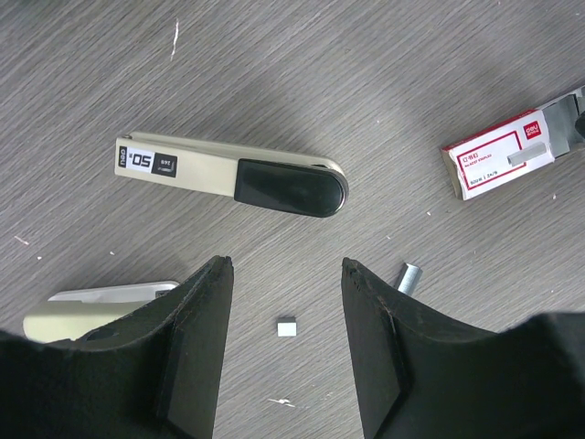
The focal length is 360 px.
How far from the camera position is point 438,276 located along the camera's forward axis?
280 mm

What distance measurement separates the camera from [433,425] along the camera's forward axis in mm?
63

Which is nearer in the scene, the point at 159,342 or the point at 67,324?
the point at 159,342

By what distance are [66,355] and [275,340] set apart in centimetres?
26.2

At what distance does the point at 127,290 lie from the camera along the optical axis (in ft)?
0.878

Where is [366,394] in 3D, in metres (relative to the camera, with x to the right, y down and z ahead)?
(0.021, 0.050, 0.104)

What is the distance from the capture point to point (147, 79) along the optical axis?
24.0 cm

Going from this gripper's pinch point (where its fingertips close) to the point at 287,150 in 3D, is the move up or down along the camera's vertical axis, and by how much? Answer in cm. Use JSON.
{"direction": "up", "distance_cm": 6.8}

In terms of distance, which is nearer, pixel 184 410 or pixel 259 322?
pixel 184 410

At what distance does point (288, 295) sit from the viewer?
0.924 feet

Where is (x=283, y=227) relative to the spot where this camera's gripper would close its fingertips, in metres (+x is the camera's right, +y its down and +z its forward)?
(-0.004, -0.014, 0.118)

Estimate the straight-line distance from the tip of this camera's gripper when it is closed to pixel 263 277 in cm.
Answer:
13.2

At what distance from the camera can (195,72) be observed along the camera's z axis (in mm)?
240

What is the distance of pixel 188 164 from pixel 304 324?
15.6cm

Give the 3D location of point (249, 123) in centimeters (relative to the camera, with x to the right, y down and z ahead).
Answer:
(-3.0, -6.7, 24.9)

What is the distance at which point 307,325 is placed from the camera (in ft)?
0.946

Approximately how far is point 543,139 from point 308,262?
0.606 ft

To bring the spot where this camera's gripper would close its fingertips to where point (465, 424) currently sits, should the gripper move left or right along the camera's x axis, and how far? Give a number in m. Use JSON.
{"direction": "right", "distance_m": 0.029}

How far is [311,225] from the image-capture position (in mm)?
268

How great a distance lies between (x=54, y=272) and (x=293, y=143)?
0.208 metres

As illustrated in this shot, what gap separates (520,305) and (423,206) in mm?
120

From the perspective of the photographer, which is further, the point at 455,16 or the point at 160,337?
the point at 455,16

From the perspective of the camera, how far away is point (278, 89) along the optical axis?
24.3cm

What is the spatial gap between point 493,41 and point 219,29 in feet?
0.598

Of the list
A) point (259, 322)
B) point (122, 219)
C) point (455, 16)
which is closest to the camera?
point (455, 16)

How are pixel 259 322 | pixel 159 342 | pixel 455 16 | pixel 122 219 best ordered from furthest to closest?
1. pixel 259 322
2. pixel 122 219
3. pixel 455 16
4. pixel 159 342

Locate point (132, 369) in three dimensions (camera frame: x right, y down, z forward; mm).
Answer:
(-25, 23, 56)
